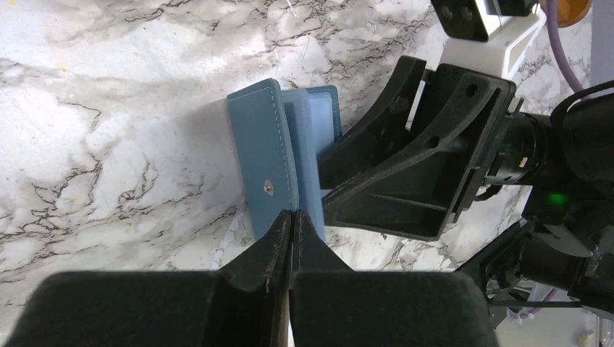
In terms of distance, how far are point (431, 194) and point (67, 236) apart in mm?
207

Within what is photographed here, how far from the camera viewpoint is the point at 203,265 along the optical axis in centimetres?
20.4

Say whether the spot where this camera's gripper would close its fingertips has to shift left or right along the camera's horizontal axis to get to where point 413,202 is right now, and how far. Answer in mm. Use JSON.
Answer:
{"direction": "right", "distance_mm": 69}

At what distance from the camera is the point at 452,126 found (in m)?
0.167

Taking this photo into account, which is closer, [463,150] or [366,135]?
[463,150]

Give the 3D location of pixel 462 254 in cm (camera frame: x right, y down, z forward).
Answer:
(18.2, 9.2, 37.3)

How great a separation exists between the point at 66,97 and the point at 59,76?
1.1 cm

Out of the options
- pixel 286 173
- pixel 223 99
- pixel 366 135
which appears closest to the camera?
pixel 286 173

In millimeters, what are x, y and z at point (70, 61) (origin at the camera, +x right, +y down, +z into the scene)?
(-120, -58, 155)

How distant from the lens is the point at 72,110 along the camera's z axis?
158mm

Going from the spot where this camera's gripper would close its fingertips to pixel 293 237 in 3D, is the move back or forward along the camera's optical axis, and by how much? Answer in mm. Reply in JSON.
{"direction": "back", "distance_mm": 39}

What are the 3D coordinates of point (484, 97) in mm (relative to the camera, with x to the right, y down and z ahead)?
(89, -41, 158)

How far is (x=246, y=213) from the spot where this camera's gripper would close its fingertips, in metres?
0.077

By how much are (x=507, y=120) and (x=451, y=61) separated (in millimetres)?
55

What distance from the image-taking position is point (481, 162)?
18.3cm

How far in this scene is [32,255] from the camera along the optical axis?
15.6cm

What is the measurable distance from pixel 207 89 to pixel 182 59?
0.84 inches

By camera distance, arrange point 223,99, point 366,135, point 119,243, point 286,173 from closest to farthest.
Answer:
point 286,173
point 119,243
point 223,99
point 366,135

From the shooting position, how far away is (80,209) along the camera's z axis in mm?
164

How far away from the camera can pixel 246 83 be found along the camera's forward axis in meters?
0.206

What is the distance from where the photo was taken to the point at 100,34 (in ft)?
0.526

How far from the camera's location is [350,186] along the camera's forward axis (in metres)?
0.182

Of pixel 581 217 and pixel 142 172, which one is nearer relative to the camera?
pixel 142 172

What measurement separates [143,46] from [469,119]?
181 mm

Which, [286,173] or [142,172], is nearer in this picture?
[286,173]

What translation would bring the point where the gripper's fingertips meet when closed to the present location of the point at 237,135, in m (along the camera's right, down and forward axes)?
(-0.037, -0.044, 0.043)

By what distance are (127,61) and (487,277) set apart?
1.434 feet
